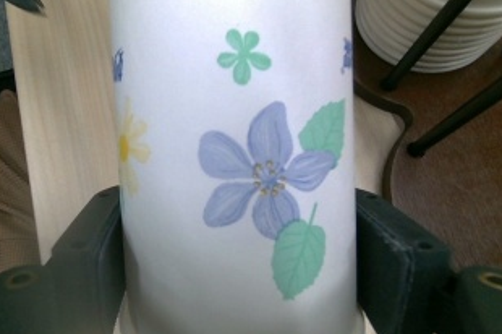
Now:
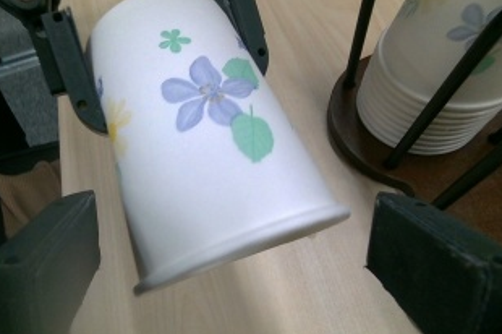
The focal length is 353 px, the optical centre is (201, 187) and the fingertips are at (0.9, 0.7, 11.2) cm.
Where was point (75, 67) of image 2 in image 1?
out of view
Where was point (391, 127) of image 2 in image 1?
[392, 39]
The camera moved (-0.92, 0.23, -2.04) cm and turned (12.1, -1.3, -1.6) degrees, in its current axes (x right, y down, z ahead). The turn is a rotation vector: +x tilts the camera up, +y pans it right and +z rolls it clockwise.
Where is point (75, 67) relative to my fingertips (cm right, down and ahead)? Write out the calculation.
In image 1: out of view, so can't triangulate
Depth by eye ≈ 9.5 cm
Right of the camera = (x - centre x) * depth / focal length = (75 - 201) * 9.5 / 353 = -3.4 cm
Down from the camera = (y - centre y) * depth / focal length = (67 - 187) * 9.5 / 353 = -3.2 cm
Offset = (right, down, depth) - fingertips = (-3.4, -3.2, 9.5) - (0.9, 0.7, 11.2) = (-4.3, -3.9, -1.7) cm
Would the fingertips close on that exact spot? no
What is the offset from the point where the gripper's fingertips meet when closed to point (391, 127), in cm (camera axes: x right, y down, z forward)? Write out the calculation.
In image 1: (392, 39)
Lens distortion: small
Corrected for the turn = (392, 39) rotated by (-12.1, 1.3, 1.6) degrees = (393, 124)
Disparity in y = 124 - 127 = -3 px, too small to triangulate
Depth by eye ≈ 20.2 cm
Right of the camera = (x - centre x) * depth / focal length = (391 - 201) * 20.2 / 353 = 10.9 cm
Down from the camera = (y - centre y) * depth / focal length = (127 - 187) * 20.2 / 353 = -3.4 cm
Offset = (right, down, depth) - fingertips = (10.9, -3.4, 20.2) - (0.9, 0.7, 11.2) = (10.0, -4.1, 9.0) cm
Would the fingertips close on that exact spot? no
